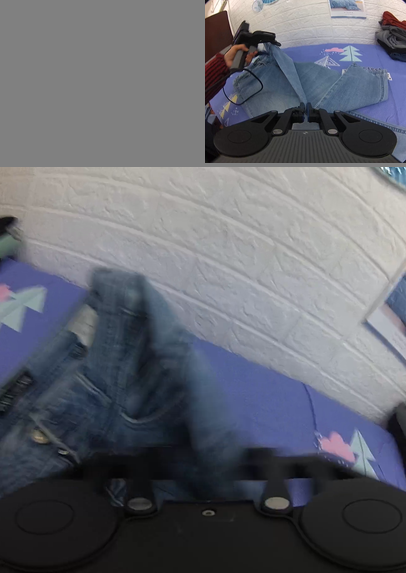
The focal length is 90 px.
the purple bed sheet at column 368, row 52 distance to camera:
31.4 cm
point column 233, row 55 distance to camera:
20.4 cm
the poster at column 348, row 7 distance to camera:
33.9 cm
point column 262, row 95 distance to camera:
25.0 cm
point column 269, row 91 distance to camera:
25.6 cm
